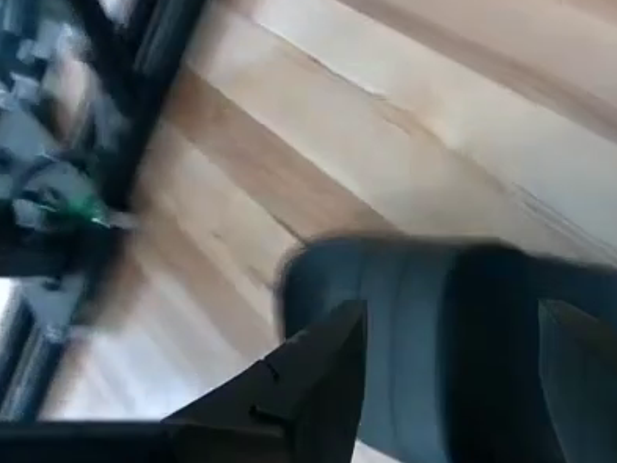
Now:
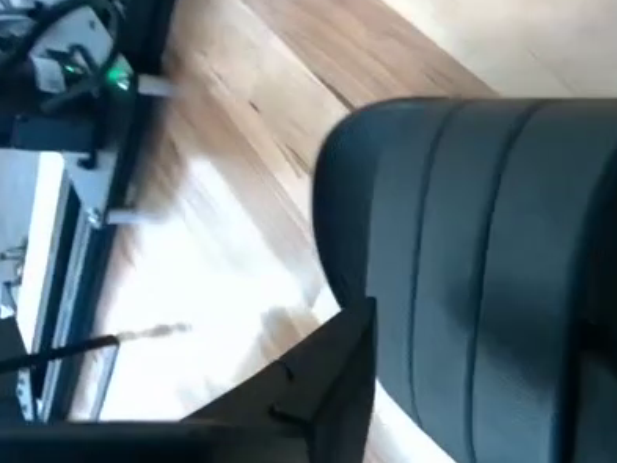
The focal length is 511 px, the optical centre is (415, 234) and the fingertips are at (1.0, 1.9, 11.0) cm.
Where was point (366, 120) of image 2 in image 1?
[319, 250]
